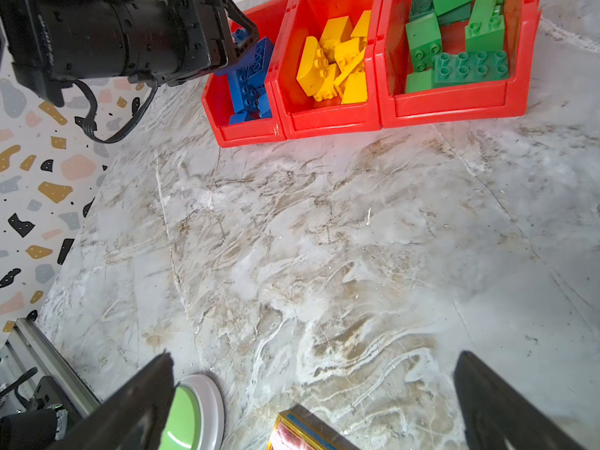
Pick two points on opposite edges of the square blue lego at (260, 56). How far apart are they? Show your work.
Actual size ~ 7.3 cm
Opposite edges: (253, 85), (266, 37)
Size in the image = sqrt((266 - 253)**2 + (85 - 37)**2) = 50 px
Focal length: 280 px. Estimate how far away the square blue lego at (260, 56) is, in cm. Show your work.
Depth = focal length * actual size / size in the image = 280 * 7.3 / 50 = 40.9 cm
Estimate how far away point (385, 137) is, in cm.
31.9
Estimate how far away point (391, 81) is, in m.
0.28
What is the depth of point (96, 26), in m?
0.20
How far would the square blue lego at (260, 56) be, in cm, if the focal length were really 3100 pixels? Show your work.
Depth = focal length * actual size / size in the image = 3100 * 7.3 / 50 = 452.6 cm
